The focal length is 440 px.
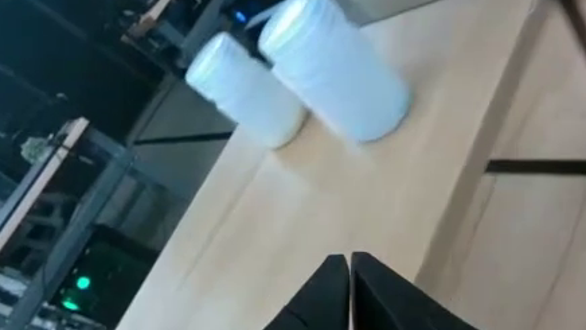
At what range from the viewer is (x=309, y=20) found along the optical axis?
0.160 m

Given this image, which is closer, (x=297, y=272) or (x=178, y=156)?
(x=297, y=272)

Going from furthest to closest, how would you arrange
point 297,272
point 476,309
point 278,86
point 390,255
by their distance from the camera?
point 476,309
point 278,86
point 297,272
point 390,255

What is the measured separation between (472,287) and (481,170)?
15.6 centimetres

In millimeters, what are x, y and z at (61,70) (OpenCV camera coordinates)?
(-1702, -686, 3286)

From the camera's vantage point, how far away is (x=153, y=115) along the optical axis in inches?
144.22

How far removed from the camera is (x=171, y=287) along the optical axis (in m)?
0.242

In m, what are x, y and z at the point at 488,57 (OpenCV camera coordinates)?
(0.073, -0.040, 0.164)

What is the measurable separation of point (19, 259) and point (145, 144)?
1.325 m

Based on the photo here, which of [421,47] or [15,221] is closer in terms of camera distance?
[421,47]

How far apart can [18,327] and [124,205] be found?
0.918 metres

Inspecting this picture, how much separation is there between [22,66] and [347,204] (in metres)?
3.632

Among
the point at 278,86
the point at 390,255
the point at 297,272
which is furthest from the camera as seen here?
the point at 278,86

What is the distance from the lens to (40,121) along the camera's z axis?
3.026 m

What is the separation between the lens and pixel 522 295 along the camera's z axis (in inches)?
9.71

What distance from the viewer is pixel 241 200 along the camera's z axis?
24.1 cm

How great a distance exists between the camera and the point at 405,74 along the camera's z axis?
196 millimetres

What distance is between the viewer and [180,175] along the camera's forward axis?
2940mm

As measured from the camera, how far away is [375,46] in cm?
23.0

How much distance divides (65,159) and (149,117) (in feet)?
3.733

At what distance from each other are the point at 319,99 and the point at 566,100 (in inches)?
8.76

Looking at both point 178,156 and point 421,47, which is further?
point 178,156

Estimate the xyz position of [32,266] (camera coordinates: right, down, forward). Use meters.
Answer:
(-1.667, 0.648, 2.776)
